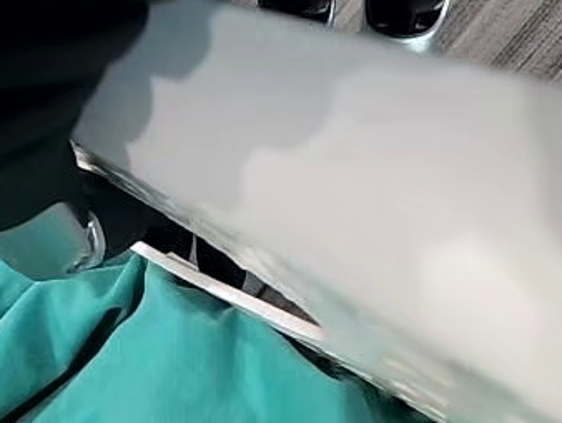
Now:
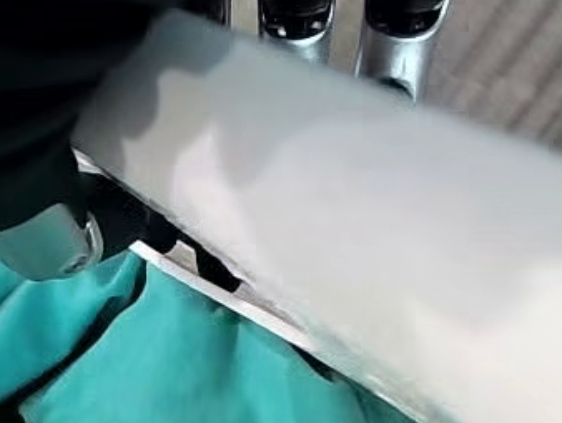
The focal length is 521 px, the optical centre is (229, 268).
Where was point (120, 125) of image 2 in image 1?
moved
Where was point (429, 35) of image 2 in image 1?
on the gripper
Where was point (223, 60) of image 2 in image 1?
moved
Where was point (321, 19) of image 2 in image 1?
on the gripper
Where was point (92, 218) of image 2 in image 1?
on the gripper
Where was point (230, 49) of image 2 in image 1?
moved
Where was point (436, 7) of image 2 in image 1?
on the gripper
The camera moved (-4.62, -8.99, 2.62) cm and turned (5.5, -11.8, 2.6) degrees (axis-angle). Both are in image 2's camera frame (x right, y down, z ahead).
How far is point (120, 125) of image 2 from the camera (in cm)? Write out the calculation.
In image 1: it moved, so can't triangulate
Depth ≈ 7.8 cm
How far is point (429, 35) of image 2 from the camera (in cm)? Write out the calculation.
In image 1: it moves with the camera, so can't triangulate
Depth ≈ 10.7 cm
